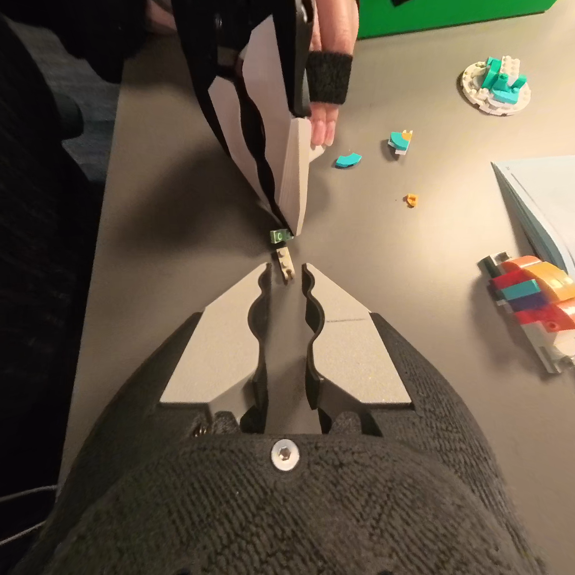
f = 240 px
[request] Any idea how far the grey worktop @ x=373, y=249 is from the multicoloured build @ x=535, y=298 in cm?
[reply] 9.6
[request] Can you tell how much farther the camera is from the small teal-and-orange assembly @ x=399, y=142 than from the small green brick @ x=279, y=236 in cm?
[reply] 3.4
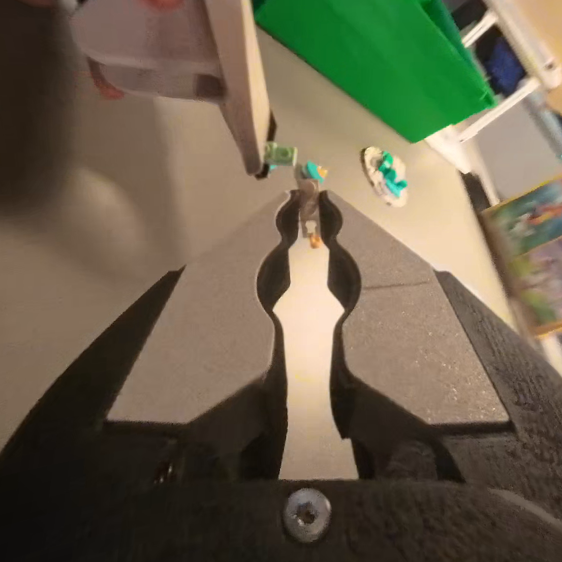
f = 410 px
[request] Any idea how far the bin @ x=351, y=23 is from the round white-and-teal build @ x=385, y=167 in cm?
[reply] 12.5
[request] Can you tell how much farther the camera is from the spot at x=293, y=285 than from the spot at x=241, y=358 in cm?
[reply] 14.6
